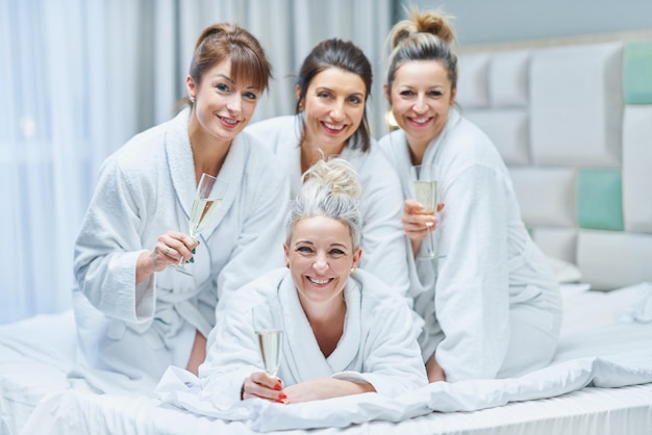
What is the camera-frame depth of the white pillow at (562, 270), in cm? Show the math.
Edges: (547, 260), (582, 274)
Actual span across the line of sight ~ 15.4 cm
Apparent span = sqrt((582 - 547)**2 + (274 - 260)**2) = 38 px
Focal length ~ 870 px
Distance = focal length * actual span / apparent span = 870 * 15.4 / 38 = 352.6 cm
